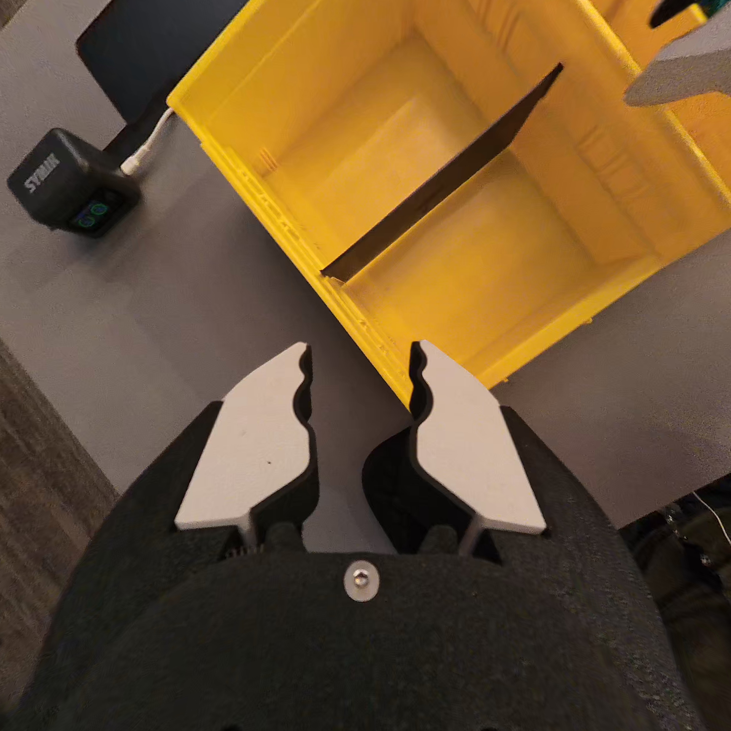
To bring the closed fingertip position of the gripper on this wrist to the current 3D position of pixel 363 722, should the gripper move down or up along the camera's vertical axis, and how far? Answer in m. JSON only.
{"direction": "down", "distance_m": 0.051}

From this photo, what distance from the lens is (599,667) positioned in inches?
1.62

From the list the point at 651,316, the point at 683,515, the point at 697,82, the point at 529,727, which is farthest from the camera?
the point at 683,515

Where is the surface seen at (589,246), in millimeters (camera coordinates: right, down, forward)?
(193, -103, 264)

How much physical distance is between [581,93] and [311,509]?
0.916 ft

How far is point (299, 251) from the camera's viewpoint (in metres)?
0.218

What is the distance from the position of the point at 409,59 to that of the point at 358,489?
1.324 ft

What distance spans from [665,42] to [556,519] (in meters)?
0.312

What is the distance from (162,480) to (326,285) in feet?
0.553

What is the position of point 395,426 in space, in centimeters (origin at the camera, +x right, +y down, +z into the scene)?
(3.1, 6.2, 30.9)

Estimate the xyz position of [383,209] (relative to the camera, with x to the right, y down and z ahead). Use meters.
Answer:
(0.017, -0.145, 0.286)

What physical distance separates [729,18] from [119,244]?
1.461 ft

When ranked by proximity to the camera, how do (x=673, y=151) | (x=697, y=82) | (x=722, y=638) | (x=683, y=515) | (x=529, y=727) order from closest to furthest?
(x=529, y=727)
(x=697, y=82)
(x=673, y=151)
(x=722, y=638)
(x=683, y=515)

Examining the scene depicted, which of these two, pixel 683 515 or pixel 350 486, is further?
pixel 683 515

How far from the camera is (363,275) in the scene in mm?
295

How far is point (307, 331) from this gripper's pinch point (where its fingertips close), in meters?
0.176

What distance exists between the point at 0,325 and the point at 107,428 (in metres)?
0.169

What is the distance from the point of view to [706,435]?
0.903ft

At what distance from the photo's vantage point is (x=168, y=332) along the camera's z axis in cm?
32.6

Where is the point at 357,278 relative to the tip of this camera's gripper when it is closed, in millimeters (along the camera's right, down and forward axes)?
(-6, -76, 152)

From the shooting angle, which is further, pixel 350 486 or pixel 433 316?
pixel 350 486

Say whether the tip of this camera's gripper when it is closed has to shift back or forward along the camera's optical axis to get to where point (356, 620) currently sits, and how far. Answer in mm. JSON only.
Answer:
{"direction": "back", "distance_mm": 99}

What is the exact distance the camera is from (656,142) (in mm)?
176

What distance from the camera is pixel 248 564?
5.1 centimetres

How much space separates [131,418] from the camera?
0.343 metres

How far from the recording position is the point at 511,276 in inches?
11.03

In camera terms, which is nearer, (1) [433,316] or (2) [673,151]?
(2) [673,151]
